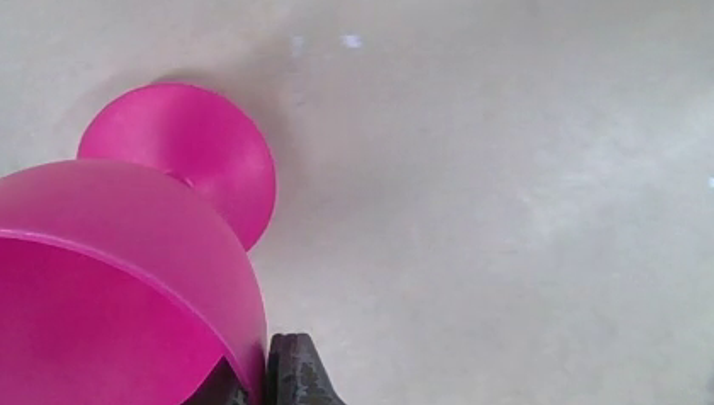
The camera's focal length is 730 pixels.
> Which of pixel (x=89, y=172) and pixel (x=373, y=91) is at the front, depth-wise?
Pixel (x=89, y=172) is nearer.
> Is distance camera to pixel (x=179, y=19) smaller than 50 centimetres? Write 1 for yes and 0 for no.
1
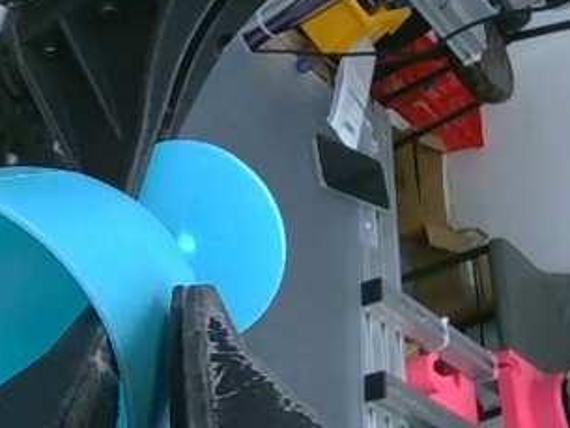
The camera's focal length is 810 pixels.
> Which of pixel (x=299, y=376) and pixel (x=533, y=152) is at the front, depth-wise?
Pixel (x=299, y=376) is nearer.
> Is distance camera to pixel (x=464, y=253) smaller than 500 centimetres? Write 1 for yes and 0 for no.
1
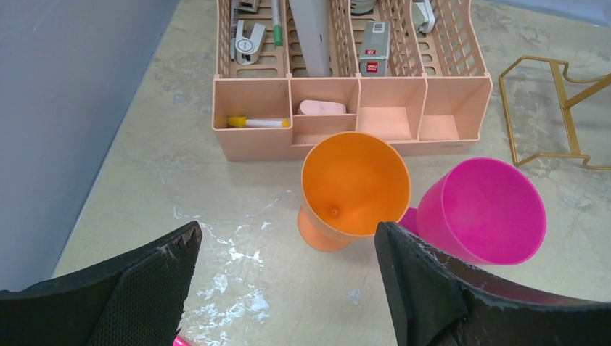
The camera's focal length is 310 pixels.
> Which of pixel (x=67, y=311) and pixel (x=285, y=212) is at the front, depth-wise?
Pixel (x=67, y=311) is nearer.
> Is distance camera to pixel (x=17, y=120) smaller than 20 centimetres? Write 1 for yes and 0 for no.
0
